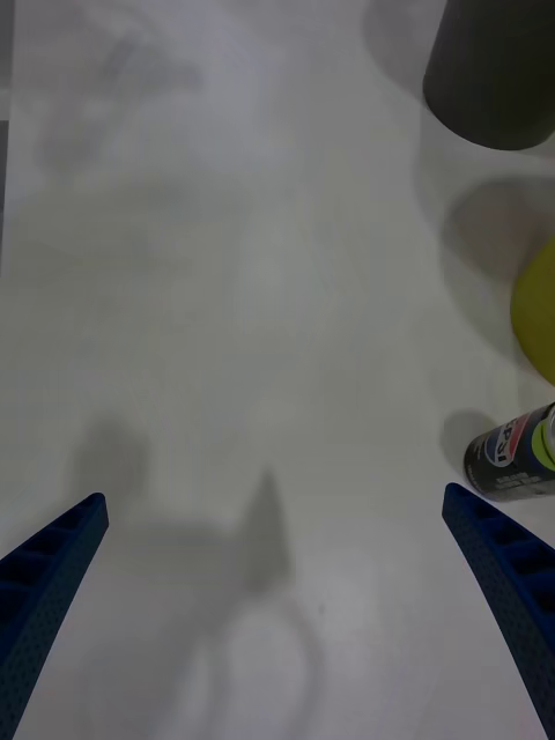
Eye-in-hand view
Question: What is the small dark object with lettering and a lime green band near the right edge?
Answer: It is a Pepsi drink can.

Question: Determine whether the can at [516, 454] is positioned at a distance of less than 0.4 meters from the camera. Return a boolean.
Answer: true

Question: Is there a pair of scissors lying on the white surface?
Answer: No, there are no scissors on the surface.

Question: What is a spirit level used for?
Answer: It is used to check whether a surface is perfectly horizontal or vertical.

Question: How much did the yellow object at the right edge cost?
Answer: Can't tell from the photo.

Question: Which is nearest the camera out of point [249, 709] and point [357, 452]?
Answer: point [249, 709]

